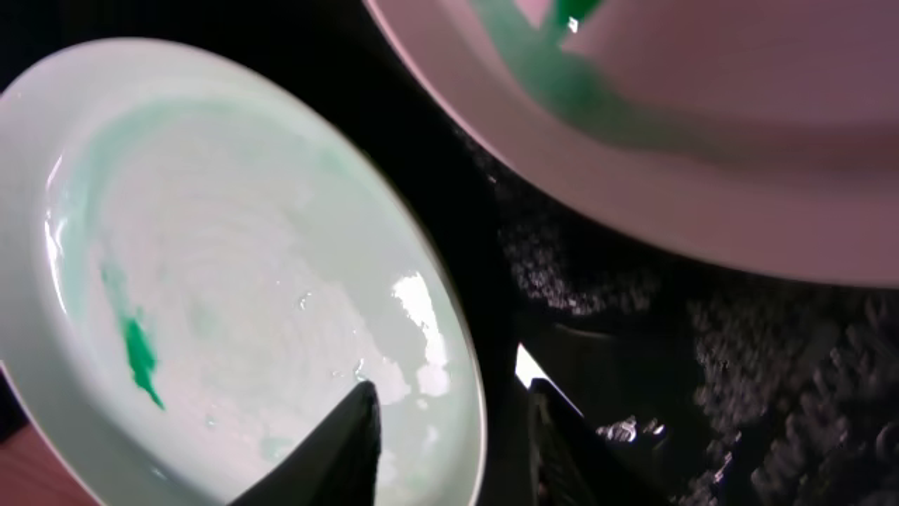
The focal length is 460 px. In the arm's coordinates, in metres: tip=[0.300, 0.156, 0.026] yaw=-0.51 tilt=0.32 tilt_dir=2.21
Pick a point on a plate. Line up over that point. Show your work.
Plate: at (240, 267)
Going straight down, the gripper lands at: (476, 354)
Gap right in the picture ≈ -0.077 m
Gap up in the picture ≈ 0.014 m
Picture right, in the arm's axes = (cos(yaw), sin(yaw)) = (cos(-0.51), sin(-0.51)) = (0.873, -0.488)
Picture up, in the arm's axes = (-sin(yaw), cos(yaw)) = (0.488, 0.873)
Move = gap right * picture right + gap up * picture up = -0.077 * (0.873, -0.488) + 0.014 * (0.488, 0.873) = (-0.060, 0.050) m
Target = tip + move = (0.300, 0.156) + (-0.060, 0.050) = (0.240, 0.206) m
Distance to move = sqrt((-0.060)^2 + 0.050^2) = 0.078 m
Already lined up (within 0.02 m)? 0.078 >= 0.02, so no
